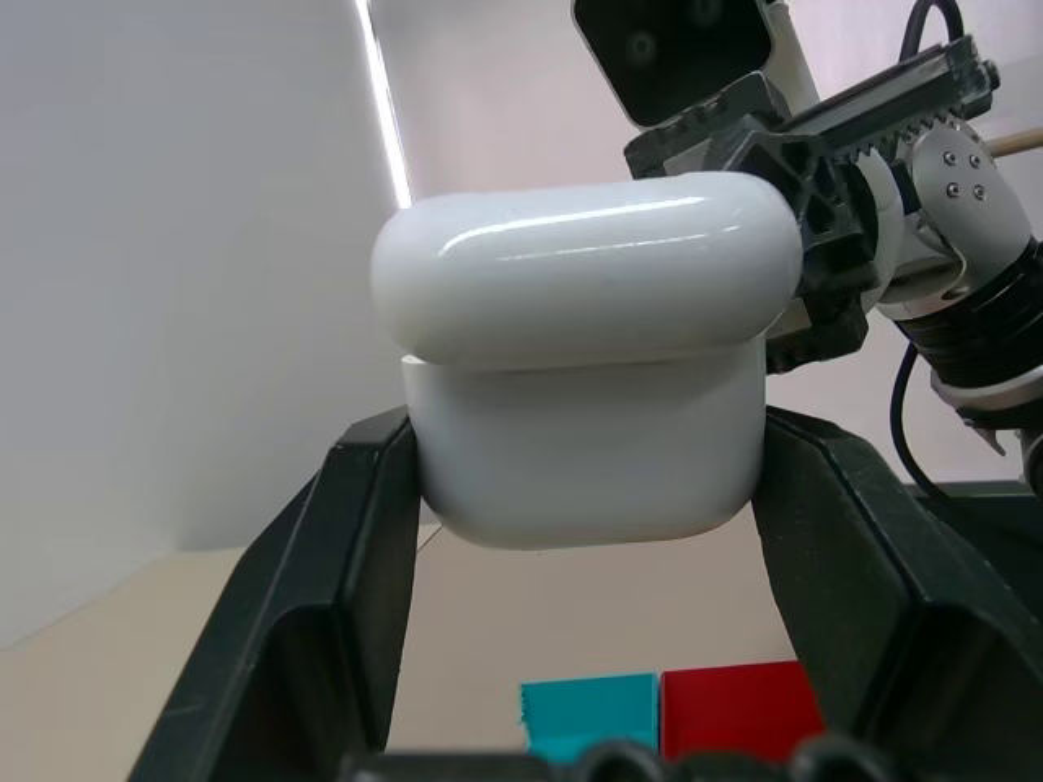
How wide is the white case where the fingers would close on it, in metres? Roughly is fine.
Side to side, the width of the white case is about 0.05 m.
